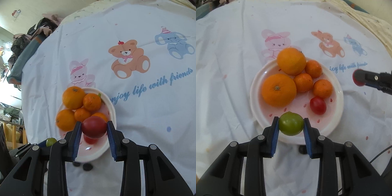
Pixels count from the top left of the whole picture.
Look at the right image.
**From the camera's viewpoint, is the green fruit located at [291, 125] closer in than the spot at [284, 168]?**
Yes

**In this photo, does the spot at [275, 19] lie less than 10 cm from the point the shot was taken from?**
No

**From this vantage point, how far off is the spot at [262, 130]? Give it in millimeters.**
It's about 158 mm away.

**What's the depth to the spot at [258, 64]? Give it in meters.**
Close to 0.197 m.

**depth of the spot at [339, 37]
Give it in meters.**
Roughly 0.289 m.

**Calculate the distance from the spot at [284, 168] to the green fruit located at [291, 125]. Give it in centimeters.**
About 10.9 cm, straight-line.

